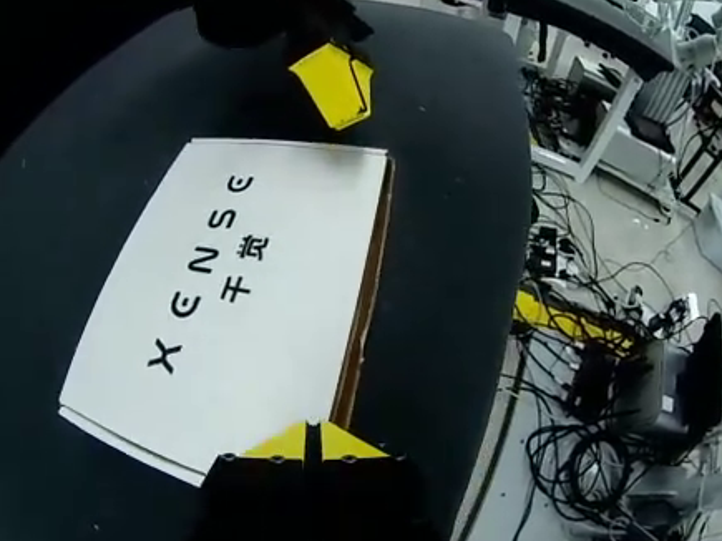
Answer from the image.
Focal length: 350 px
Operator: Where along the depth axis is the spot at <505, 292>, counting from the camera?
Robot: 20.5 centimeters
Operator: Between the spot at <52, 397> and the spot at <555, 450>, which is at greater depth?
Robot: The spot at <555, 450>
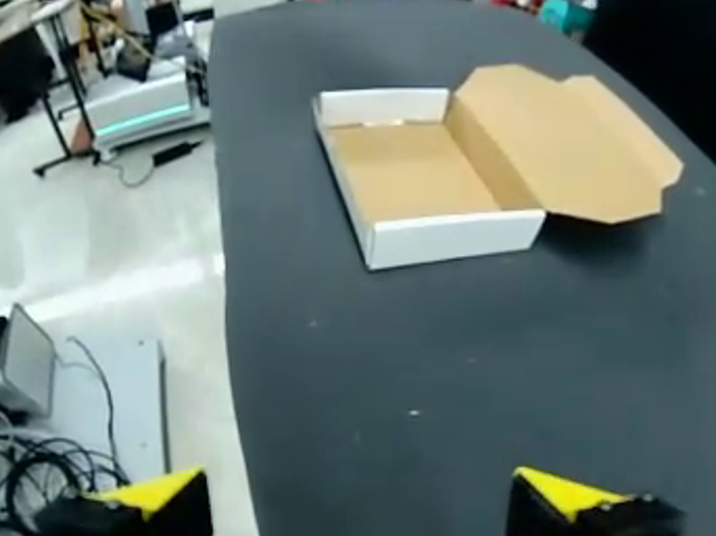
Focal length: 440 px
Operator: Where along the depth axis is the spot at <7, 245>, counting from the camera?
Robot: 136.4 centimeters
Operator: Between the spot at <479, 190> and the spot at <113, 228>, which is at greater depth?
Robot: The spot at <113, 228>
